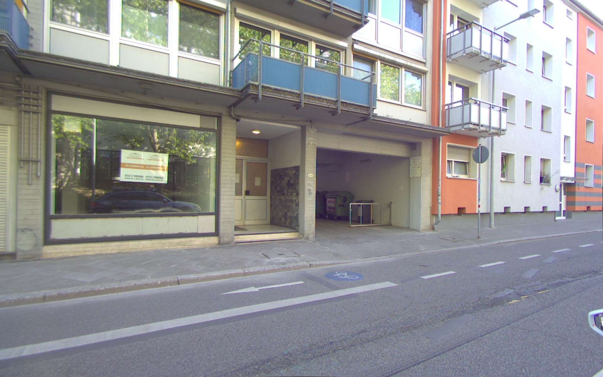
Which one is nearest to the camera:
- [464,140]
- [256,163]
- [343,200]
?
[256,163]

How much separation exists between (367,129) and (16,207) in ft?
30.9

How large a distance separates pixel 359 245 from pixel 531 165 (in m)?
13.2

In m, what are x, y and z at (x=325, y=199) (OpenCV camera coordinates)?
(1.13, 0.43, 16.07)

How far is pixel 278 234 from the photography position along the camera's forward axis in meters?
9.35

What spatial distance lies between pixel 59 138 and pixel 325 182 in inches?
482

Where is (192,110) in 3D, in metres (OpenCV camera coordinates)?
(-2.82, -1.96, 7.82)

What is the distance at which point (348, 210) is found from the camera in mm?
15589

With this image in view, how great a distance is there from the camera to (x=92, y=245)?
6811mm

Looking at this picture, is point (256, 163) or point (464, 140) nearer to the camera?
point (256, 163)

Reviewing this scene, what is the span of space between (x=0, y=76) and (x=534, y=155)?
20.9m

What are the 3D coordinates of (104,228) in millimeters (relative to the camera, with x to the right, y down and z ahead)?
(-4493, 811, 6962)

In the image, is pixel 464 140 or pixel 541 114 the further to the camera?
pixel 541 114

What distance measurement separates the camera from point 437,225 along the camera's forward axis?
41.6 feet

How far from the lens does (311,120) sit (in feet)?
31.5

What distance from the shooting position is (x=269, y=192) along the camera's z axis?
11.4 metres

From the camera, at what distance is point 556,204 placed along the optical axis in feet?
62.3

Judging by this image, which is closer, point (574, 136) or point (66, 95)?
point (66, 95)

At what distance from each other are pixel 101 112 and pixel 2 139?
1.78 m

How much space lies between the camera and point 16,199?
20.1ft

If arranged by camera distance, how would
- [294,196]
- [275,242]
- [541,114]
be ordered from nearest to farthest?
[275,242], [294,196], [541,114]

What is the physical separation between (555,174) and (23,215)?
2298cm

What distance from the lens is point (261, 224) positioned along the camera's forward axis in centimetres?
1132
